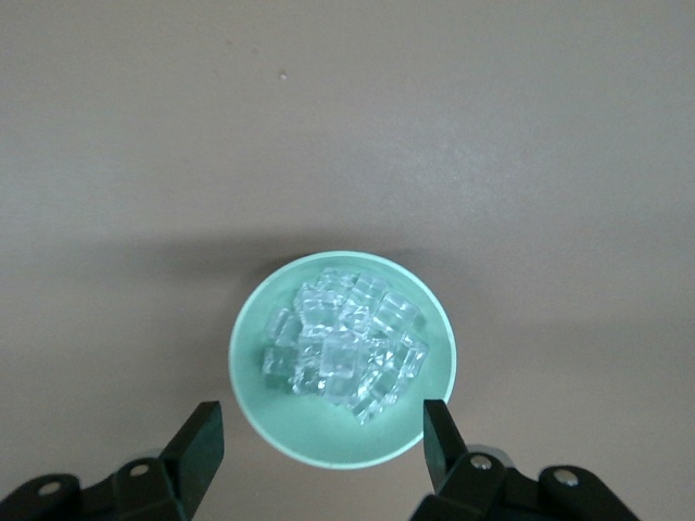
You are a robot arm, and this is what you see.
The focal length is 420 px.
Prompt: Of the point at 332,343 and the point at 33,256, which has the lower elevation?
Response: The point at 33,256.

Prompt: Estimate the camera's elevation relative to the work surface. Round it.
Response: ~29 cm.

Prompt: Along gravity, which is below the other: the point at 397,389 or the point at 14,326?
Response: The point at 14,326.

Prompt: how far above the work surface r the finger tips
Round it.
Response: ~14 cm.

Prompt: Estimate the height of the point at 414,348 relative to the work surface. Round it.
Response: ~3 cm.

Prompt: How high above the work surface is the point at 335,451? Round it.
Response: ~4 cm.

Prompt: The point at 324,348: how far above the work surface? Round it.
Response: ~2 cm.

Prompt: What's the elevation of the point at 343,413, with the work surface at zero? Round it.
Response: ~2 cm.

